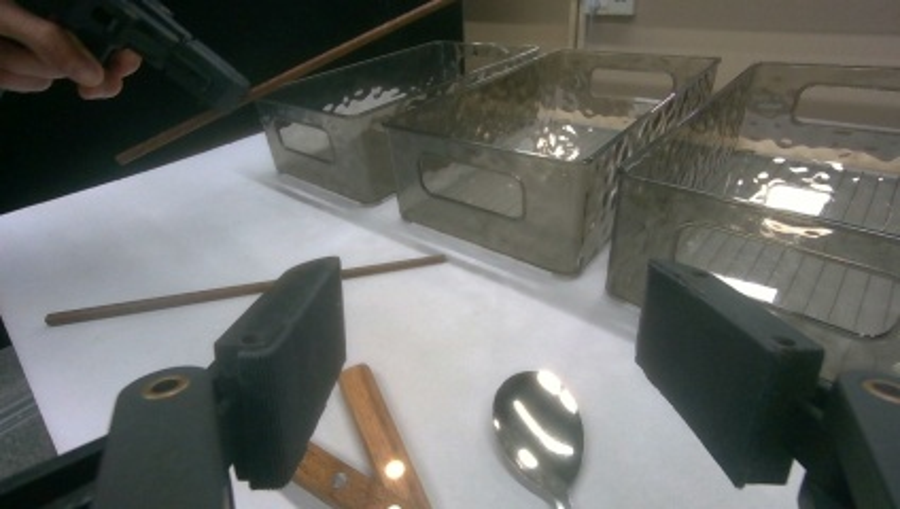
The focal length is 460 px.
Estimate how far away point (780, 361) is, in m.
0.064
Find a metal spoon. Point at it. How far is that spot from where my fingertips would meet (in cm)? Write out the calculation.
Where the fingertips would meet: at (485, 281), depth ≈ 11.2 cm
Metal spoon: at (538, 420), depth ≈ 19.1 cm
Forward = object depth - fingertip depth = 19.1 - 11.2 = 7.9 cm
Right of the fingertips ≈ 2.8 cm
Down from the fingertips ≈ 6.3 cm
Distance = sqrt(forward^2 + right^2 + down^2) = sqrt(7.9^2 + 2.8^2 + 6.3^2) = 10.5 cm
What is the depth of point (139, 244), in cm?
36.1
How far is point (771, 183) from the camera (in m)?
0.364
